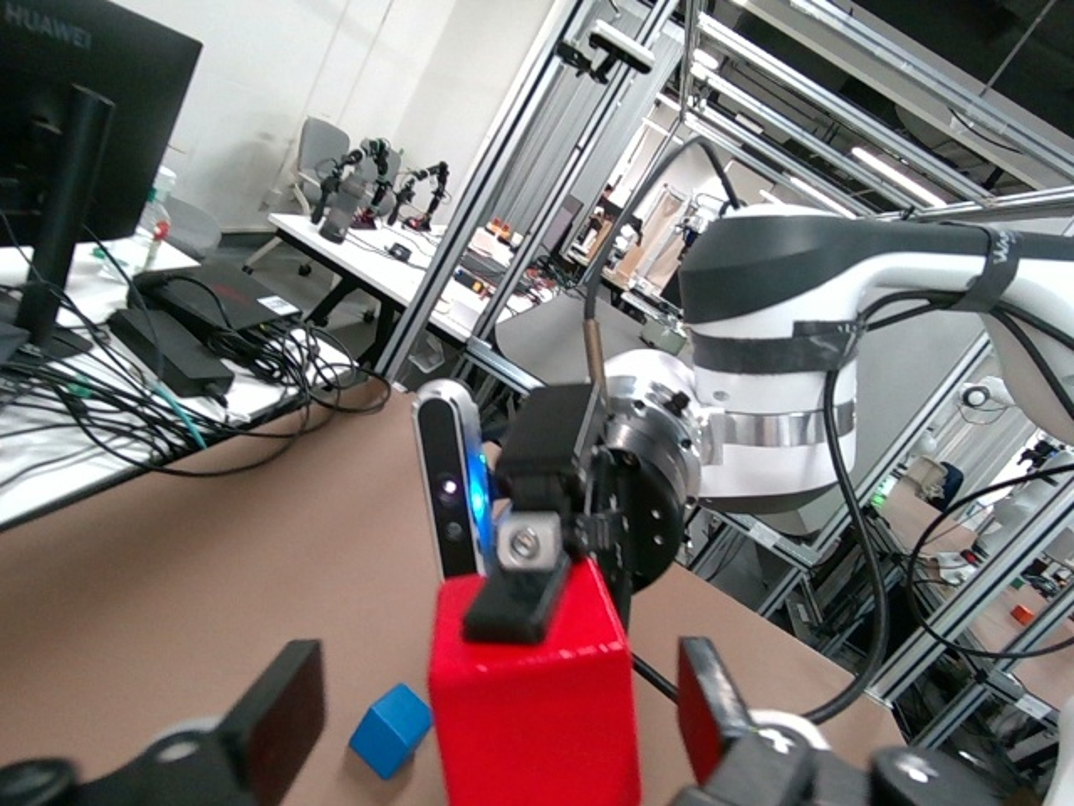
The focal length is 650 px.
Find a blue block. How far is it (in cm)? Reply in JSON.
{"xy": [396, 722], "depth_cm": 59.0}
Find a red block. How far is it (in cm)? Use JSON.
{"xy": [534, 722], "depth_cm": 18.1}
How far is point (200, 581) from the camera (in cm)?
66.7
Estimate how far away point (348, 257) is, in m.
2.133
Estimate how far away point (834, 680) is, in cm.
126.1
